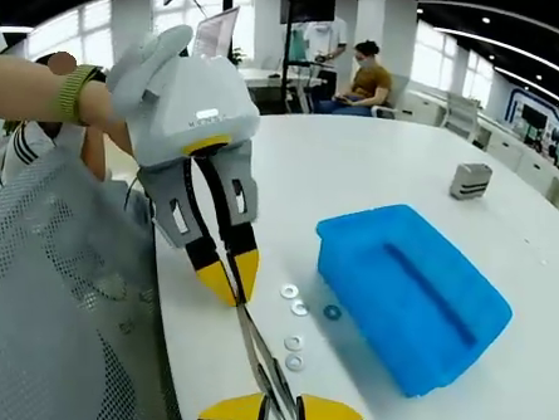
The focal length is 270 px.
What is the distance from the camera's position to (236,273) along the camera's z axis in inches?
7.95

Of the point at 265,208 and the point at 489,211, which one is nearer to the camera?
the point at 265,208

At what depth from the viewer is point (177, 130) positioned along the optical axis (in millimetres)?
116

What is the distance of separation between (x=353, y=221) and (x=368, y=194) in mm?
166

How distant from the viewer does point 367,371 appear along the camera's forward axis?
0.164 metres

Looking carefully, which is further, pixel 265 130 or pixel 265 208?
pixel 265 130

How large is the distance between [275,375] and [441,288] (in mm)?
182

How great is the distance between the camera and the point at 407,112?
2.953 meters

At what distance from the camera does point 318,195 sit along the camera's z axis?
374mm

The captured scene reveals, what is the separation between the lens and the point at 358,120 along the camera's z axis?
0.812 meters

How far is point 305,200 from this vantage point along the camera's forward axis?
14.10 inches

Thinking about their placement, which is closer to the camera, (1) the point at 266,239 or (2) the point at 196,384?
(2) the point at 196,384

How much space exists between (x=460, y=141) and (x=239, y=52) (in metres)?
2.729

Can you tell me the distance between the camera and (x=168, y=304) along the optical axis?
0.208 metres

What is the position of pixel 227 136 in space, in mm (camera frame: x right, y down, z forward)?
(-26, -38, 130)

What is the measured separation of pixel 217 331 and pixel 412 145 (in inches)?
27.12

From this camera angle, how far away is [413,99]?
2.791 metres

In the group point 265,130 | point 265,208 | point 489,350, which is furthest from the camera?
point 265,130

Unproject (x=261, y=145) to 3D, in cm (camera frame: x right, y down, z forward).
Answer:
(-3.5, -13.4, 53.3)

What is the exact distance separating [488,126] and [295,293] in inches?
114.26

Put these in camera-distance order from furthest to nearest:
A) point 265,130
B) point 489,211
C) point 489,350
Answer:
point 265,130 → point 489,211 → point 489,350

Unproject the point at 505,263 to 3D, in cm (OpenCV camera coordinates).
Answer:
(33.2, 5.6, 27.9)

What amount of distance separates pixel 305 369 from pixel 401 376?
72 mm
